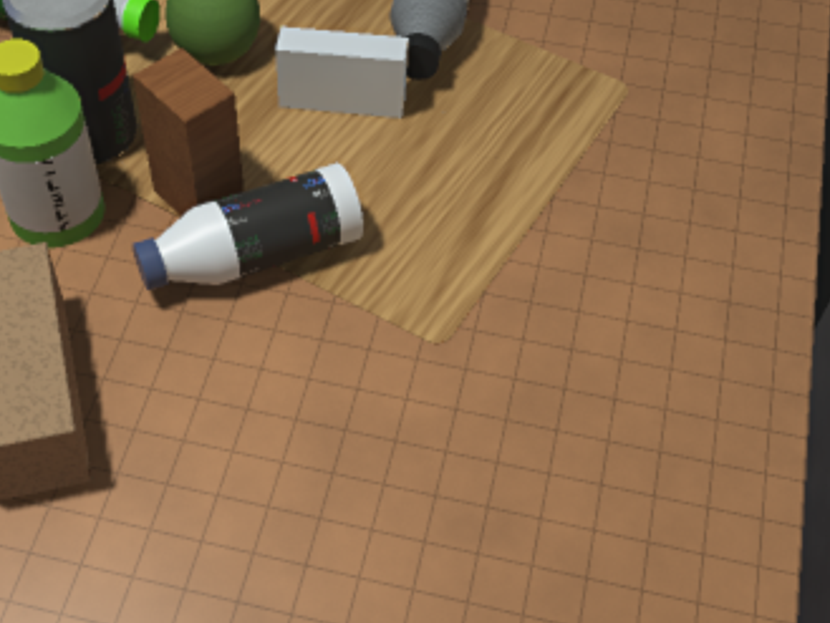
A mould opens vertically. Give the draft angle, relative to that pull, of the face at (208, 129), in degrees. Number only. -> 0
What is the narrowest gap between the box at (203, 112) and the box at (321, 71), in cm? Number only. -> 7.7
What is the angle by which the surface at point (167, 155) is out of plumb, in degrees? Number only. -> 0
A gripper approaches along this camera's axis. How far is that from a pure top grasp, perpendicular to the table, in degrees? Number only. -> 38
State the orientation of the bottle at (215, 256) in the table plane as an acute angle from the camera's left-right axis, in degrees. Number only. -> 25
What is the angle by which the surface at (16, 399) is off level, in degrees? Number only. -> 0
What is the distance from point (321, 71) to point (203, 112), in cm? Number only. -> 14.2
